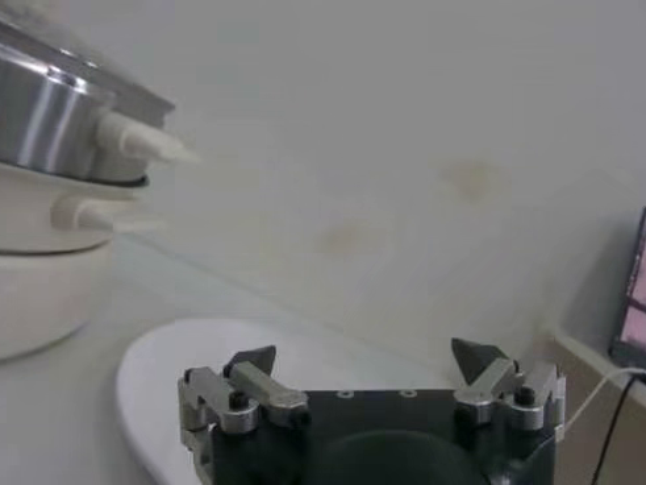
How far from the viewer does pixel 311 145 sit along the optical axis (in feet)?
2.278

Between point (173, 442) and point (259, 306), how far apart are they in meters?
0.363

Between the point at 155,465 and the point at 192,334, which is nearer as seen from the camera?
the point at 155,465

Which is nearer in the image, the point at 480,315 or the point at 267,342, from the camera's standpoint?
the point at 267,342

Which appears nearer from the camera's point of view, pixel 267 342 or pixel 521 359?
pixel 267 342

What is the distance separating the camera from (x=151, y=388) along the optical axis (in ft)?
1.126

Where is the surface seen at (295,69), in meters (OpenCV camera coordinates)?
(-0.042, -0.271, 0.688)

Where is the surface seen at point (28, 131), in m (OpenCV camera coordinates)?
(-0.175, -0.066, 0.267)

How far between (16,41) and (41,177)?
75mm

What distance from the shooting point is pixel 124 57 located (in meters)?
0.686

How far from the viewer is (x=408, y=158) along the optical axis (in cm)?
69.6

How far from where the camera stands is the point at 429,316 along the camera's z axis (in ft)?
2.413

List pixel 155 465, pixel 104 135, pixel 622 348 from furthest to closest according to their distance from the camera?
pixel 622 348 → pixel 104 135 → pixel 155 465

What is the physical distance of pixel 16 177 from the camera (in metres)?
0.269

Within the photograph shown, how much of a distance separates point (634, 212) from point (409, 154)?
16.17 inches

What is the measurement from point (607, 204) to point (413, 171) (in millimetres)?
344

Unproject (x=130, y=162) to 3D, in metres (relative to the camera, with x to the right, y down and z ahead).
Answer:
(-0.152, -0.063, 0.353)

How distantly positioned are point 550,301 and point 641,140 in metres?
0.309

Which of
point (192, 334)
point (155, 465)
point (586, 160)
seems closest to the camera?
point (155, 465)

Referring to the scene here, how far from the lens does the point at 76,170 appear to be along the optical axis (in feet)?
0.980

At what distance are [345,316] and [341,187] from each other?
0.706 feet

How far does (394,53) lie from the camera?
674 mm

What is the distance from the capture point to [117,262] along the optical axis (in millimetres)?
596
